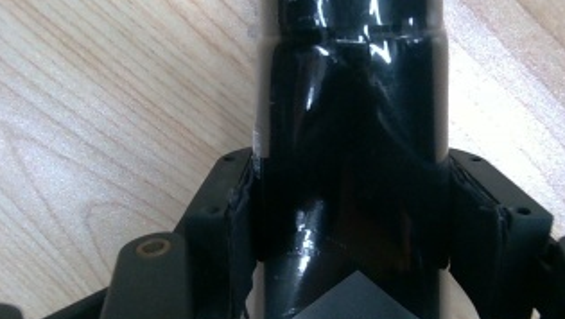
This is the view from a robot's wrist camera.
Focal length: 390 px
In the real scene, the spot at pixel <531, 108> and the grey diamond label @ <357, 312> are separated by 7.4 cm, point to point.
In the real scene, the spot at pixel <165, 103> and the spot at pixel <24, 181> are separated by 4.6 cm, point to point.
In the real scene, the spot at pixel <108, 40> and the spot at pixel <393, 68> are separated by 7.9 cm, point to point.
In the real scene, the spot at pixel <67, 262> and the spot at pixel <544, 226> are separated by 12.0 cm, point to point.
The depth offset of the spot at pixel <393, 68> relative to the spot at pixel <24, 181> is -5.1 cm.
